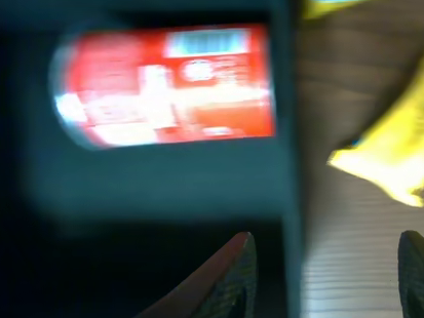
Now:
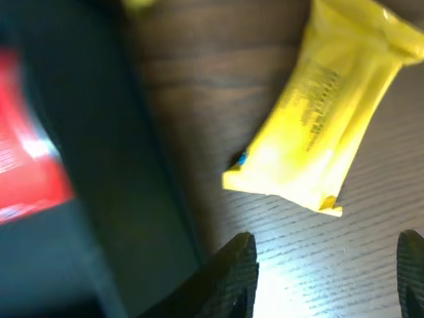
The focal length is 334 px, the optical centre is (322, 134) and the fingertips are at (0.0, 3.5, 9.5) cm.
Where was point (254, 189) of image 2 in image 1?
[353, 170]
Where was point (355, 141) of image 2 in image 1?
out of view
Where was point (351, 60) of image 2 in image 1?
out of view
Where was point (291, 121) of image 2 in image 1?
[401, 121]
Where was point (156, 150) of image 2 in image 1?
[291, 122]
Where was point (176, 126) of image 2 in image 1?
[306, 109]
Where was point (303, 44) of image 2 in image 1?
[417, 71]
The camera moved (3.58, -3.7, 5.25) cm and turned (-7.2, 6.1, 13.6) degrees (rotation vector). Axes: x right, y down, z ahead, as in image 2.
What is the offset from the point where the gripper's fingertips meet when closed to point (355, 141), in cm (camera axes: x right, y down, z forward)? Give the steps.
Same point in image 1: out of view, so can't triangulate
Depth by eye ≈ 16.9 cm
Right of the camera = (x − centre x) × depth ÷ focal length = (355 − 322) × 16.9 ÷ 334 = 1.7 cm
Down from the camera = (y − centre y) × depth ÷ focal length = (141 − 134) × 16.9 ÷ 334 = 0.4 cm
From the fingertips = (right, down, depth) − fingertips = (1.7, 0.4, 16.9) − (0.0, 3.5, 9.5) = (1.7, -3.1, 7.4) cm
If I closed now, would that point be between the fingertips? no
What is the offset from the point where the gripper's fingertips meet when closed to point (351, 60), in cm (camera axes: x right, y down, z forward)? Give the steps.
Same point in image 1: out of view, so can't triangulate
Depth by eye ≈ 16.3 cm
Right of the camera = (x − centre x) × depth ÷ focal length = (351 − 322) × 16.3 ÷ 334 = 1.4 cm
Down from the camera = (y − centre y) × depth ÷ focal length = (60 − 134) × 16.3 ÷ 334 = -3.6 cm
From the fingertips = (right, down, depth) − fingertips = (1.4, -3.6, 16.3) − (0.0, 3.5, 9.5) = (1.4, -7.1, 6.8) cm
If I closed now, would that point be between the fingertips? no
